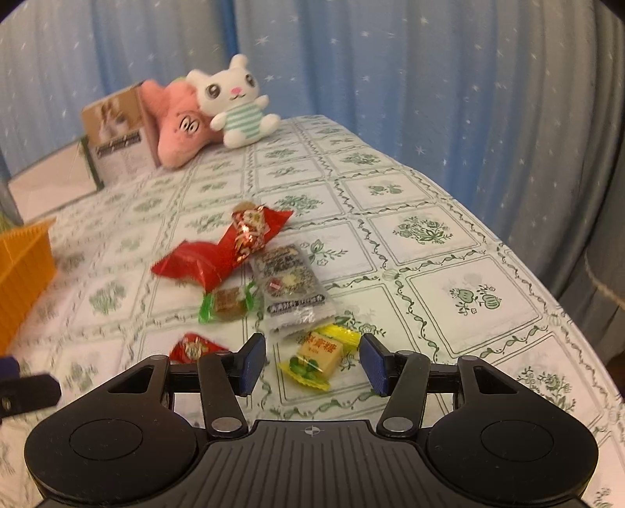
> which of point (133, 317) and point (402, 43) does the camera see from farther away
point (402, 43)
> which is nearer, point (185, 92) or point (473, 306)
point (473, 306)
> how far away is point (512, 138) from the camera in this shot
roughly 694 mm
> is point (323, 303) behind point (301, 475) depth-wise
yes
> What's the spatial distance between point (185, 92) and point (473, 306)?
roughly 580 mm
